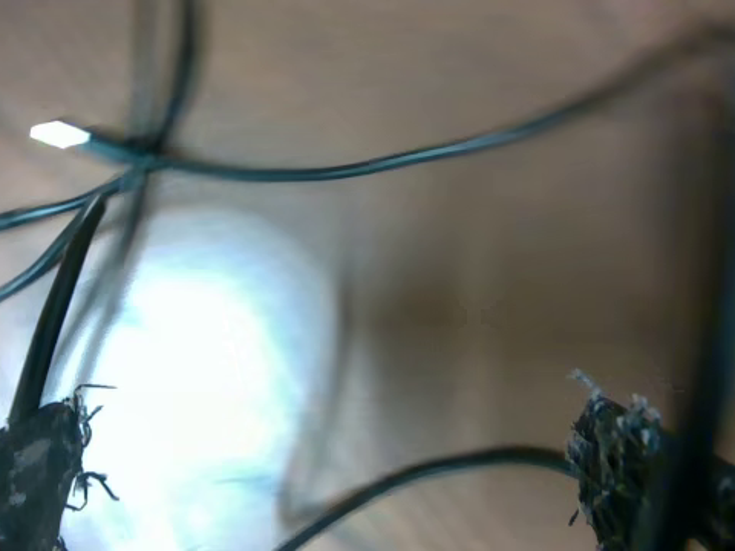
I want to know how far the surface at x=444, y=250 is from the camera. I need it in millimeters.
~180 mm
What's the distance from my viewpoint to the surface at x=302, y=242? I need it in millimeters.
~183 mm
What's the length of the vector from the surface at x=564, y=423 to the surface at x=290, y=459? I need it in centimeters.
~9.8 cm
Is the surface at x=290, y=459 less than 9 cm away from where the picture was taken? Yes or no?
No
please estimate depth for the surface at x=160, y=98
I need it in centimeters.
~18.5 cm
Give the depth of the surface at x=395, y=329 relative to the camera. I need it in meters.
~0.181 m
